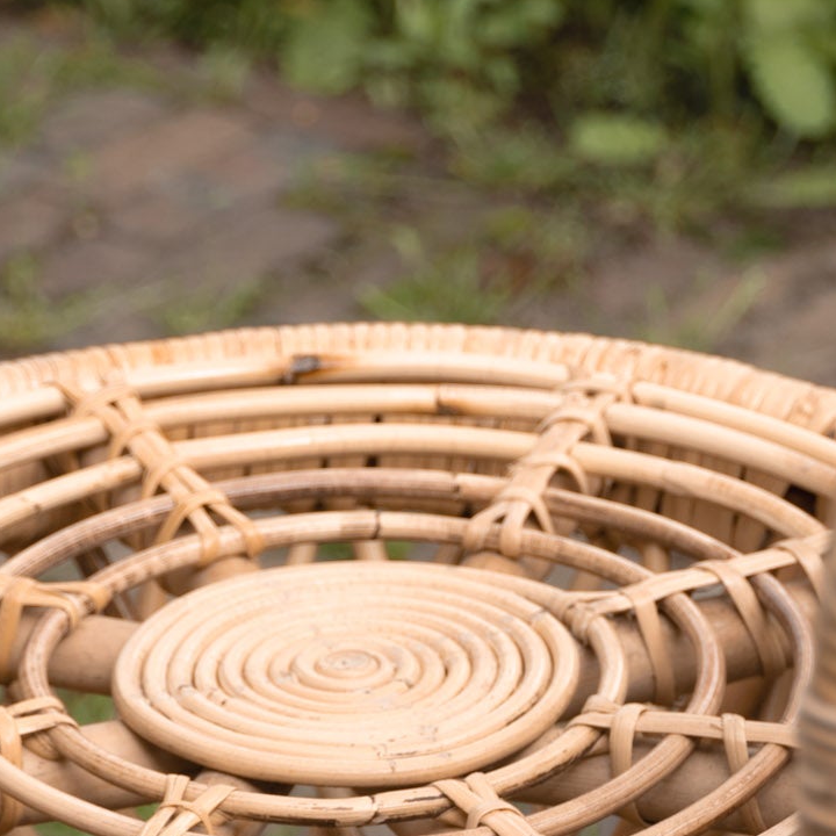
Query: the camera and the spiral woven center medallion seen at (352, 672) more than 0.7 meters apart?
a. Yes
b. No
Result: a
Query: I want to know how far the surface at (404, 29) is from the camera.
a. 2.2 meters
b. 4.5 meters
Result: a
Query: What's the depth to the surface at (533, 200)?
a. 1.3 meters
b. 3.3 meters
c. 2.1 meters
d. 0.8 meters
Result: c
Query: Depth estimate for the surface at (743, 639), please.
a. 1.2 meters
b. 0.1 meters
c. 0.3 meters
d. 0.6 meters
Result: a
